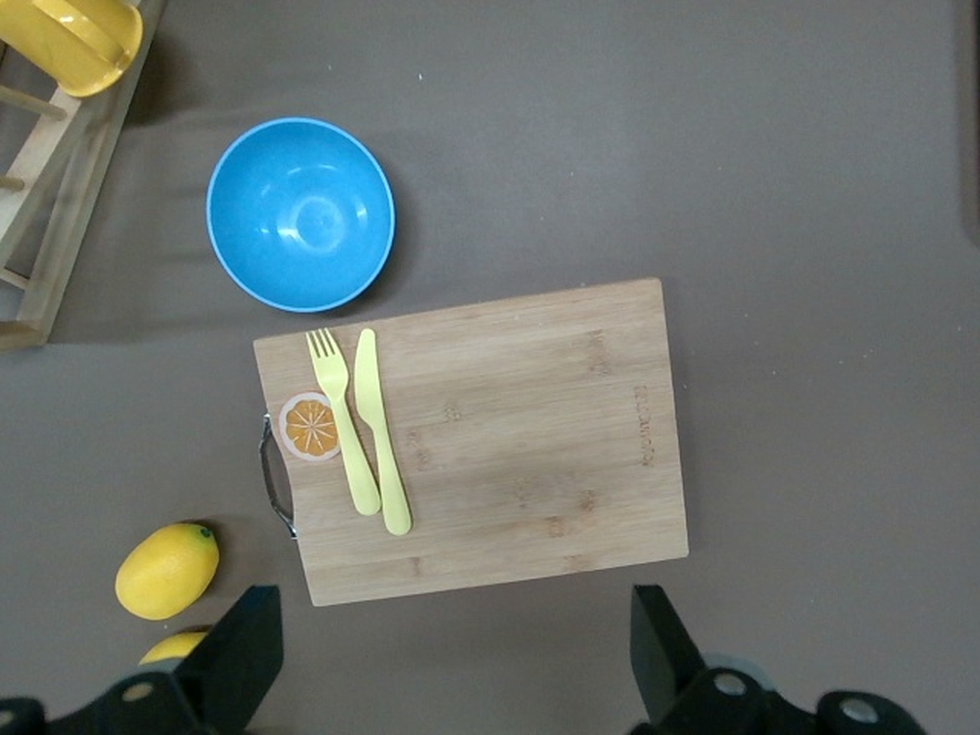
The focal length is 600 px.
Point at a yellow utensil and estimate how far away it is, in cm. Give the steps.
Location: (325, 352)
Edges: (318, 329), (373, 512)
Size in the image = √((373 − 318)² + (512 − 329)²) = 191 px
Physical size ≈ 15.7 cm
Distance = focal length × physical size ÷ size in the image = 600 × 15.7 ÷ 191 = 49.3 cm
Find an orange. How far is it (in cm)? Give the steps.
Location: (308, 429)
Edges: (299, 394), (315, 459)
Size in the image = √((315 − 299)² + (459 − 394)²) = 67 px
Physical size ≈ 5.6 cm
Distance = focal length × physical size ÷ size in the image = 600 × 5.6 ÷ 67 = 50.1 cm
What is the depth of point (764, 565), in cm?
51.8
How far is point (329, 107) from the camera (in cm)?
46.0
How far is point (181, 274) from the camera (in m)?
0.481
